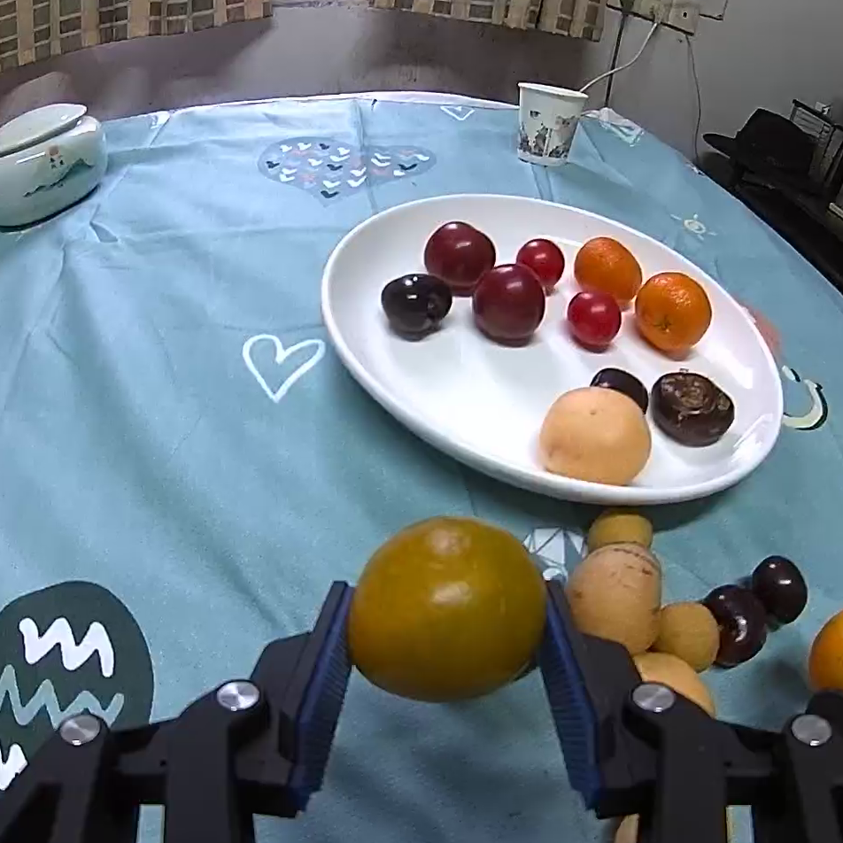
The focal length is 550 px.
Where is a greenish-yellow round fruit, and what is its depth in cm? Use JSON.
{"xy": [447, 606], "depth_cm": 9.9}
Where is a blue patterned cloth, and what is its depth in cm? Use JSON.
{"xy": [89, 424], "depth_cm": 22.1}
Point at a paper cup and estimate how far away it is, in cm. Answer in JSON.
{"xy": [550, 123], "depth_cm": 46.4}
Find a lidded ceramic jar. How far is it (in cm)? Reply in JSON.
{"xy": [40, 163], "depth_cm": 30.9}
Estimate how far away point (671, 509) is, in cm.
23.6
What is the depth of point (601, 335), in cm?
28.3
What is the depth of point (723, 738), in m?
0.07
